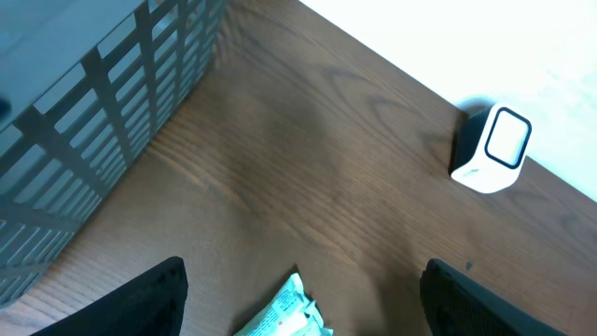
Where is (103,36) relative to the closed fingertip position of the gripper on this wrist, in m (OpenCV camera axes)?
(-0.068, -0.080, 0.010)

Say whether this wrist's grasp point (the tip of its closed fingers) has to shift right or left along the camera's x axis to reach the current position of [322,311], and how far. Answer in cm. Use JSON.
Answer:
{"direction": "right", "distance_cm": 2.7}

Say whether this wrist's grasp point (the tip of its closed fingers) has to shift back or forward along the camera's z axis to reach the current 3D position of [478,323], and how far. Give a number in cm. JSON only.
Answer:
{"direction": "back", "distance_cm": 3.0}

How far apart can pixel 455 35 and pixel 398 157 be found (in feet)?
0.657

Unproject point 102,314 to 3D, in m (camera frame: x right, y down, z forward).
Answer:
(-0.041, 0.030, 0.062)

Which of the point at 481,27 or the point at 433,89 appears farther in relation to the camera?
the point at 433,89

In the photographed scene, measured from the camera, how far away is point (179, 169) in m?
0.362

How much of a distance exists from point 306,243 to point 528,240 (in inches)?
16.24

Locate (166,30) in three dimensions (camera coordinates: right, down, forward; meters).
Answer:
(-0.083, -0.085, 0.186)

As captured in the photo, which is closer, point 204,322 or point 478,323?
point 478,323

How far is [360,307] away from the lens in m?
0.388

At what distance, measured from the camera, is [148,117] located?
260 mm

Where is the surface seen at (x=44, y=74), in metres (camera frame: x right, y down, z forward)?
(-0.081, -0.030, 0.095)

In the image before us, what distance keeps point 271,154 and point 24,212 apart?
273 mm

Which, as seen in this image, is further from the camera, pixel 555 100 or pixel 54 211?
pixel 555 100

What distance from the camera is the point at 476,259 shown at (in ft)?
1.550

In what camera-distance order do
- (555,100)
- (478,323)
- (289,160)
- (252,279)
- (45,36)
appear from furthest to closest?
(555,100) > (289,160) > (252,279) > (45,36) > (478,323)

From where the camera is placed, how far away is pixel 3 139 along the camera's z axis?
4.44 inches

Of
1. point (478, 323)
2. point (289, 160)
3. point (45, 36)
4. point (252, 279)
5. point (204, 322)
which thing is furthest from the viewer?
point (289, 160)

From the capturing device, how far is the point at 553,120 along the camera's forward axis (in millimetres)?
502

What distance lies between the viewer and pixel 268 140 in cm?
41.1

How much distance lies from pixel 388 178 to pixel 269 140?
19.1 cm

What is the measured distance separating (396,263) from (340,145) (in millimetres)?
186

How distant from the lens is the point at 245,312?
34.2cm

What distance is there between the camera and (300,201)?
40.2 centimetres

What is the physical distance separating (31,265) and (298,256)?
10.04 inches

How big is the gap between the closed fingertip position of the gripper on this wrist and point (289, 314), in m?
0.267
